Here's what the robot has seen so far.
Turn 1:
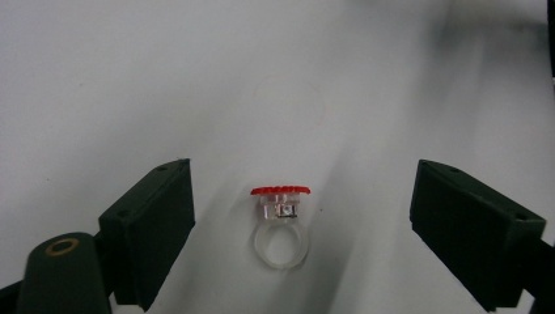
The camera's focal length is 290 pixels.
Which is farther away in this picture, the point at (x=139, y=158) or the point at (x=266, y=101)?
point at (x=266, y=101)
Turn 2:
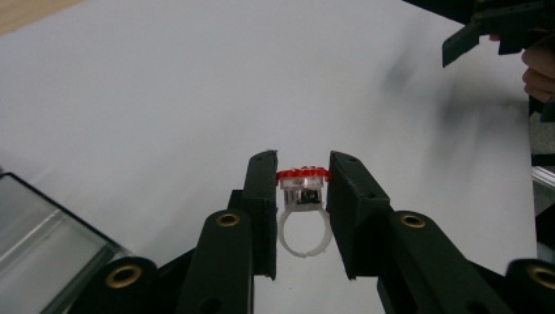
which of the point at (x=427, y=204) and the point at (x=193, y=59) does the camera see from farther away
point at (x=193, y=59)
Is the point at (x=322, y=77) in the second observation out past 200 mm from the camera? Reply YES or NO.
YES
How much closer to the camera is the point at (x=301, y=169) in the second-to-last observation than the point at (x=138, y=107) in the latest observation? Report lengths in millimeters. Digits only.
105
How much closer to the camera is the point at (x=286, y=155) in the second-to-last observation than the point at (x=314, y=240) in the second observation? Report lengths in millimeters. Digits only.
64
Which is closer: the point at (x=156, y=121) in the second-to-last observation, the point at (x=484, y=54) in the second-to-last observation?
point at (x=156, y=121) in the second-to-last observation
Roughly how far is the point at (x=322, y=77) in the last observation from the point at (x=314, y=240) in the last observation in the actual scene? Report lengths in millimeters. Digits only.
180
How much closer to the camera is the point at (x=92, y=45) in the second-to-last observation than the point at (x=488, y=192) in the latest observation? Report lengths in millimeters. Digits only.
110
